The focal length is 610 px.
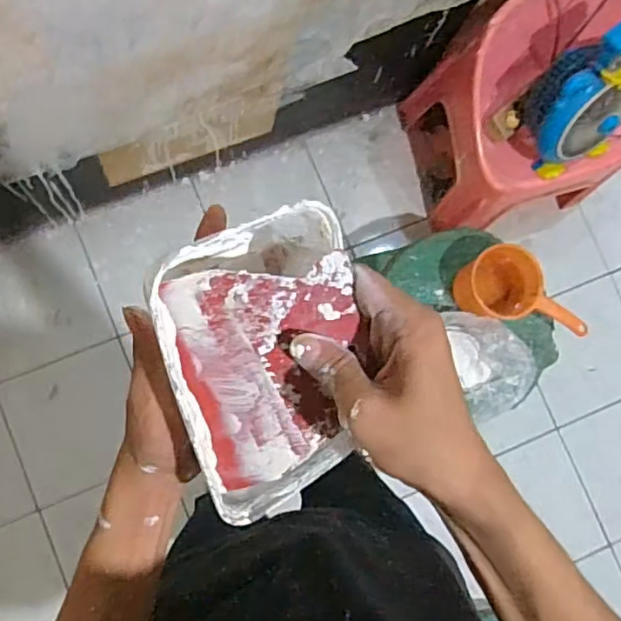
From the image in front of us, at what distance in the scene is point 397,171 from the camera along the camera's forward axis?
4.968 ft

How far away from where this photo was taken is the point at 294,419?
0.340 m

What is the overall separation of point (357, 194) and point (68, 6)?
86.0 centimetres

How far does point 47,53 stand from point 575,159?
1000 mm

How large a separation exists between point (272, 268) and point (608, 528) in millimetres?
1447

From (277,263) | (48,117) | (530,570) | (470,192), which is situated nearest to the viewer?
(530,570)

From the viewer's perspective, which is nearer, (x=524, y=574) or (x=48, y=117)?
(x=524, y=574)

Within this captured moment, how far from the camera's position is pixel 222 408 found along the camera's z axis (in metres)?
0.337

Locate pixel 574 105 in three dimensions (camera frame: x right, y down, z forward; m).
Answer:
(0.476, -0.370, 1.163)

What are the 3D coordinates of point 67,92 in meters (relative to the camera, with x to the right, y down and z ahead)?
(-0.393, -0.351, 0.977)

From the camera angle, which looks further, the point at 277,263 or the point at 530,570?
the point at 277,263

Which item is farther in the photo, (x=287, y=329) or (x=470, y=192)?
(x=470, y=192)

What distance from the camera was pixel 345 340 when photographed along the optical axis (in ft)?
1.085

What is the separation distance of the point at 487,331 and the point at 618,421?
1.852 ft

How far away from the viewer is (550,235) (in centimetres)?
152.5

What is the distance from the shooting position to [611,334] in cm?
153.4

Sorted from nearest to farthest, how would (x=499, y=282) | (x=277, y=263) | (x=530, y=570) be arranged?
(x=530, y=570), (x=277, y=263), (x=499, y=282)

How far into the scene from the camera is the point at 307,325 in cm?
32.8

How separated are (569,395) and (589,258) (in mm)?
333

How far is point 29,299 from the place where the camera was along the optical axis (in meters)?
1.340

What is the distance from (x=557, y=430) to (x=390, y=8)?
1.012 metres

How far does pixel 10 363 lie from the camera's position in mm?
1322

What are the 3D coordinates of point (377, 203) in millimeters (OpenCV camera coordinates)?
(161, -261, 1534)
